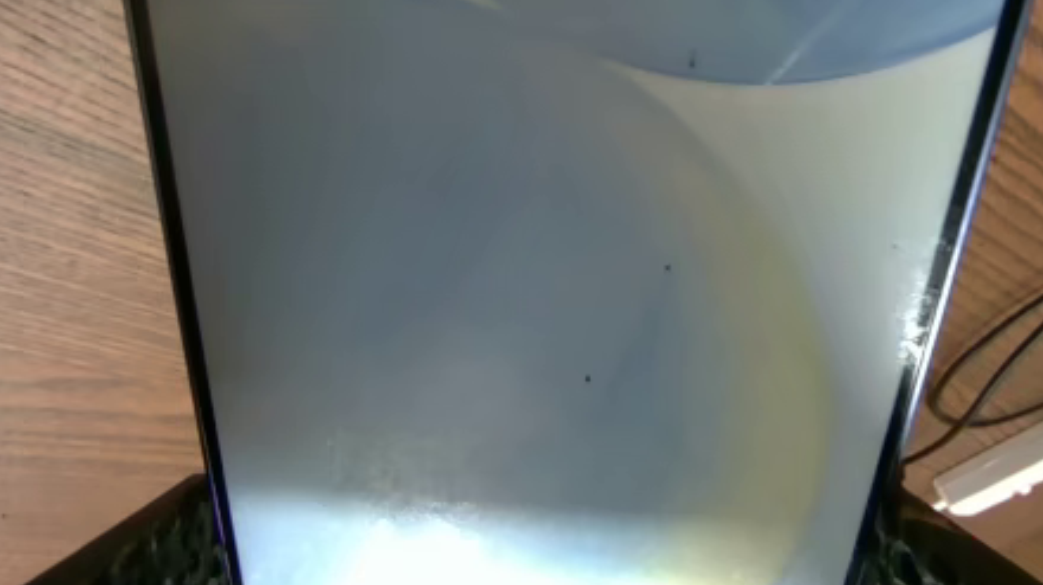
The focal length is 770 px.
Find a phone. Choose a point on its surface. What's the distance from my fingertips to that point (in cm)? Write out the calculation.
Where the fingertips would meet: pixel (549, 520), depth: about 9.5 cm
Phone: pixel (572, 67), depth: about 6.4 cm
Forward = object depth - fingertip depth = 6.4 - 9.5 = -3.1 cm
Right of the fingertips: about 0.2 cm
Down from the fingertips: about -4.9 cm
Straight-line distance = sqrt(forward^2 + right^2 + down^2) = sqrt((-3.1)^2 + 0.2^2 + (-4.9)^2) = 5.8 cm
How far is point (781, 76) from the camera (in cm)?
6.3
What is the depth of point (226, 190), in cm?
6.9
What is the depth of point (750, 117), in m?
0.064
